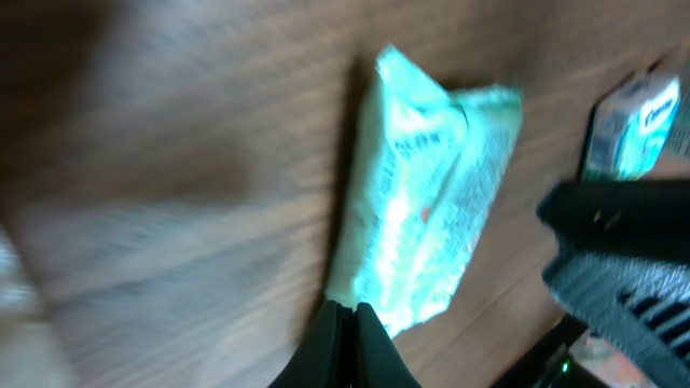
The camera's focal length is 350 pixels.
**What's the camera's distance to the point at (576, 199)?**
I'd say 10.0 cm.

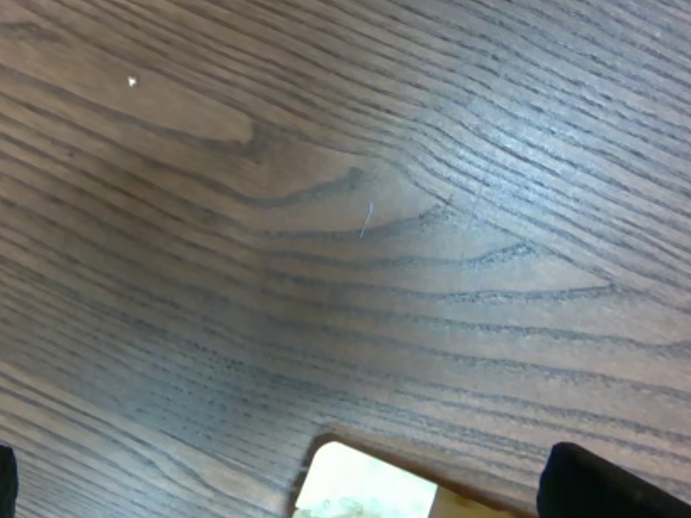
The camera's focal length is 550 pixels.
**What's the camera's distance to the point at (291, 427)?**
I'd say 20.4 cm.

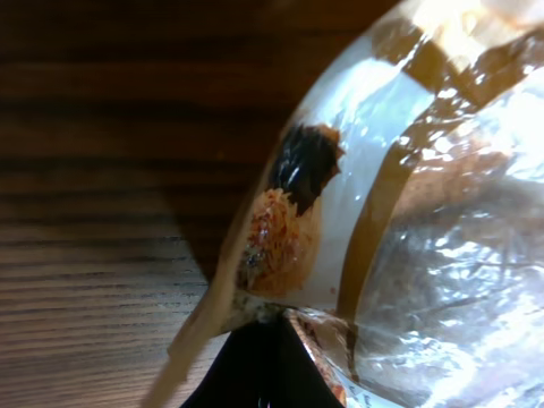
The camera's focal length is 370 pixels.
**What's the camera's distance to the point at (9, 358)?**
I'd say 8.7 cm.

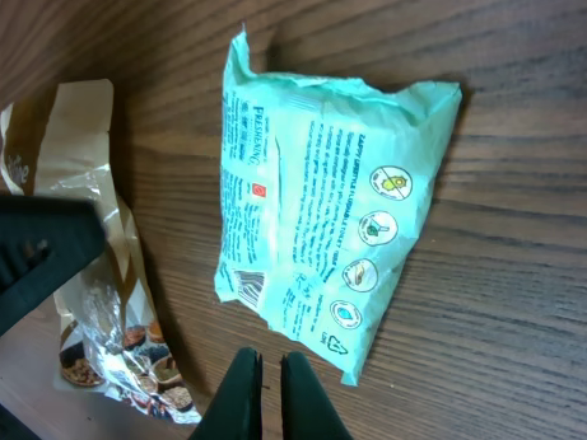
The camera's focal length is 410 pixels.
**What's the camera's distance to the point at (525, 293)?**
I'd say 13.3 cm.

